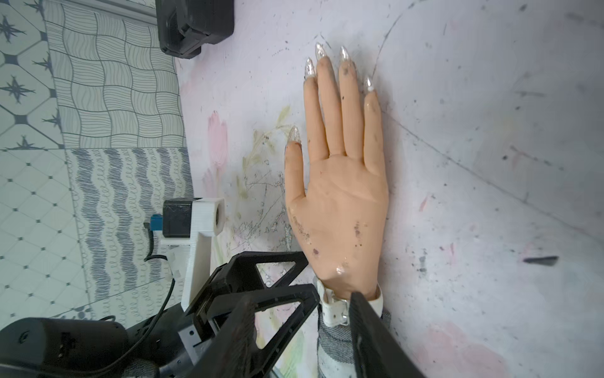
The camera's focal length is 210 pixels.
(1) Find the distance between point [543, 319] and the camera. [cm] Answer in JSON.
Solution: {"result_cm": 11.0}
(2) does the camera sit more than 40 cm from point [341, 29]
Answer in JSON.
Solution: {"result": false}
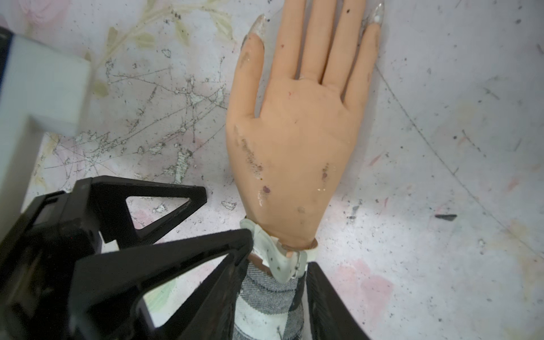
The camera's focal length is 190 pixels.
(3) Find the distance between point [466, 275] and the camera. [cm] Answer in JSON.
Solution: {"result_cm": 13.5}
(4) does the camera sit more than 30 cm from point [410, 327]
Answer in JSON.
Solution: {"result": false}
